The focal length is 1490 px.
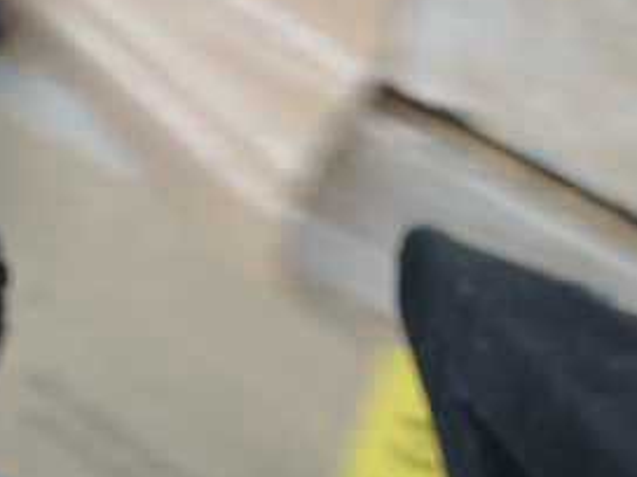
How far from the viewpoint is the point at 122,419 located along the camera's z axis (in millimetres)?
220

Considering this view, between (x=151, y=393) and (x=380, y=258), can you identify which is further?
(x=151, y=393)

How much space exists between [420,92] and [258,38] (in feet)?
0.070

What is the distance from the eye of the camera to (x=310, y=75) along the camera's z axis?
0.581 feet

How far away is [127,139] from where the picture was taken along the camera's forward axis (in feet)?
0.643

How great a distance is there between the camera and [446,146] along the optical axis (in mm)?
173

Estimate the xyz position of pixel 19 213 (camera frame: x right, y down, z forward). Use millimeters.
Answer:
(-43, -4, 213)

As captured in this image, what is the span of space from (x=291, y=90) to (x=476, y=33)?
0.99 inches

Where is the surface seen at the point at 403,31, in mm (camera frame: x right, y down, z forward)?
(10, -23, 169)

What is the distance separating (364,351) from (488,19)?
1.86 inches

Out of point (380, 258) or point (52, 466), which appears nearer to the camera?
point (380, 258)

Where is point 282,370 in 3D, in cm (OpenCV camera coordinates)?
(-0.5, 1.8, 19.8)

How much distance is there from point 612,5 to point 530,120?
0.016 metres

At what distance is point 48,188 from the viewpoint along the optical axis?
0.208 meters

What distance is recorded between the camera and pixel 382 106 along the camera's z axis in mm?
175

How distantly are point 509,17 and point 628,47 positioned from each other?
0.013 m

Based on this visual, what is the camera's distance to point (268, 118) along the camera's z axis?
182 millimetres

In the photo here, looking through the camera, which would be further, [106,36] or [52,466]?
[52,466]

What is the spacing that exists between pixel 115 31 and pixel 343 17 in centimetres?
3.4

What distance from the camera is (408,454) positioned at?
0.192m

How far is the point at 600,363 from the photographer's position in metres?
0.104
